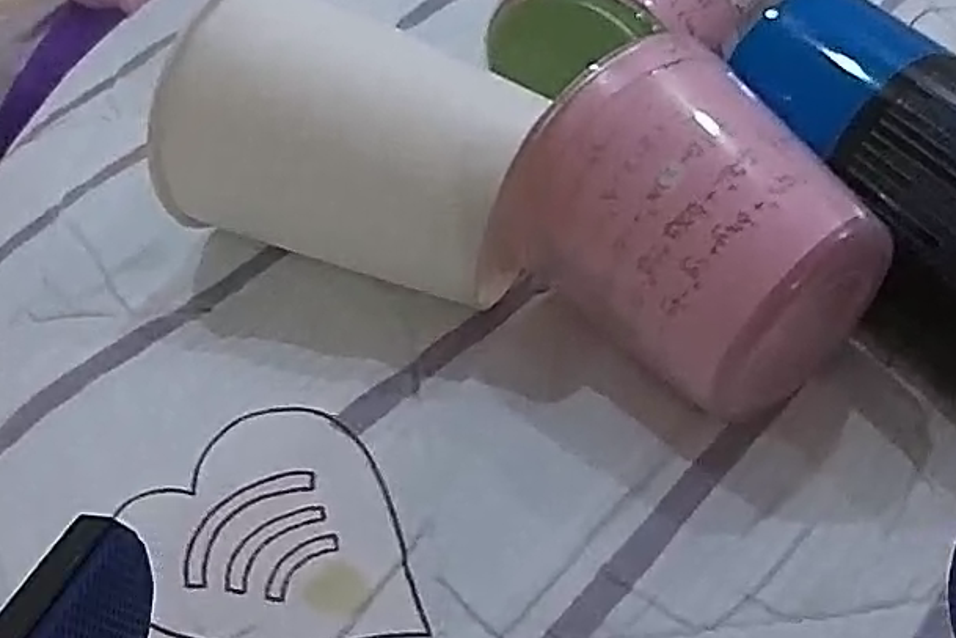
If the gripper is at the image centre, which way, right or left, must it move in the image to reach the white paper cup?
Left
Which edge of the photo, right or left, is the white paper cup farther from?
Right
